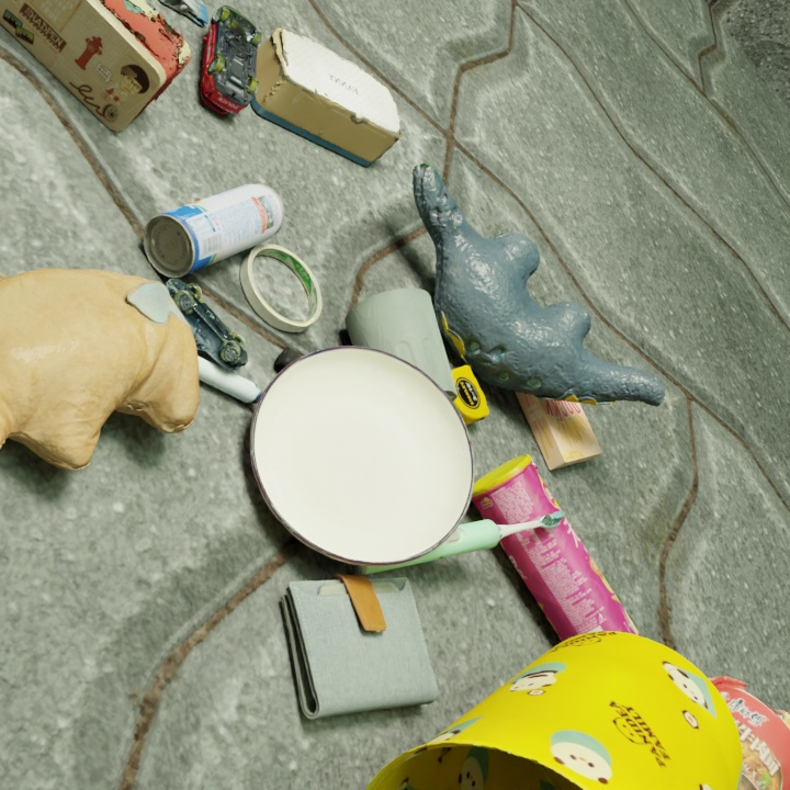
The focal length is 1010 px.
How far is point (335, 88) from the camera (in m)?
1.033
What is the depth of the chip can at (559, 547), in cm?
96.3
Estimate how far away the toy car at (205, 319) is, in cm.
80.6
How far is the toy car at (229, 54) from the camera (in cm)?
98.5
